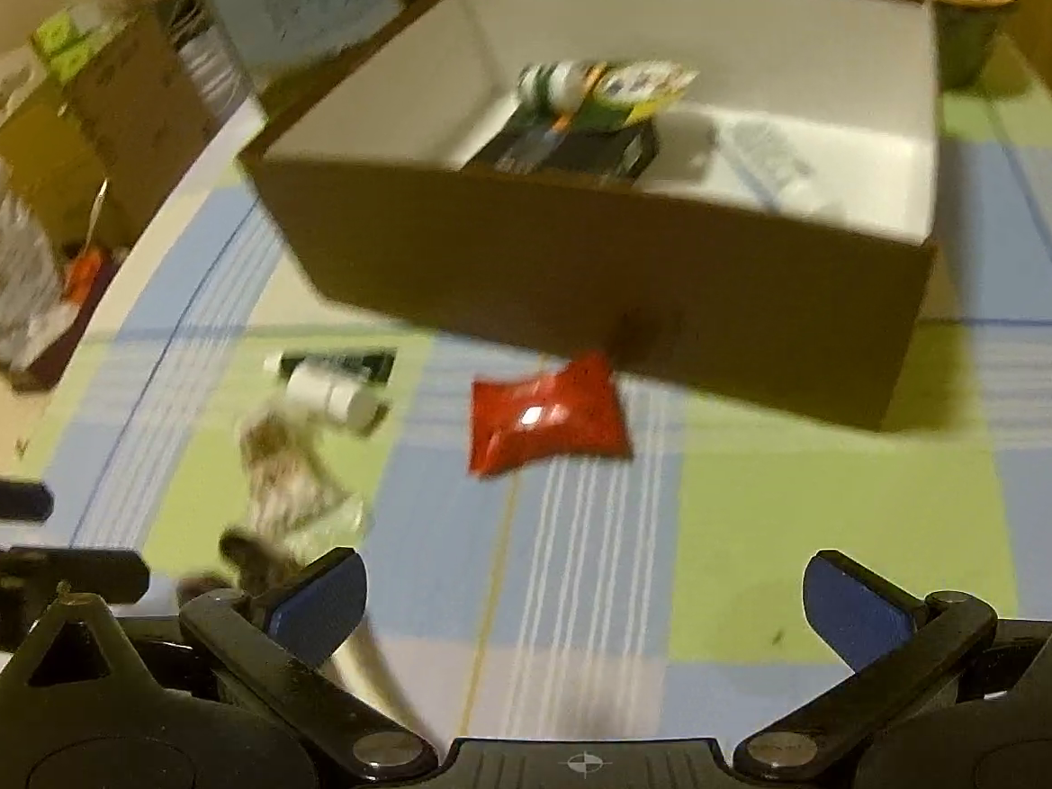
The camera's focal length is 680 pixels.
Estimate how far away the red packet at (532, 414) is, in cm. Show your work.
Physical size ≈ 7.1 cm
Opposite edges: (472, 423), (619, 403)
Apparent size = √((619 - 472)² + (423 - 403)²) = 148 px
Distance from the camera = focal length · physical size / apparent size = 680 · 7.1 / 148 = 32.6 cm
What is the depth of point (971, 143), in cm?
40.3
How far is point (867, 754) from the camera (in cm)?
5.4
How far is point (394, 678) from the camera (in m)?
0.264
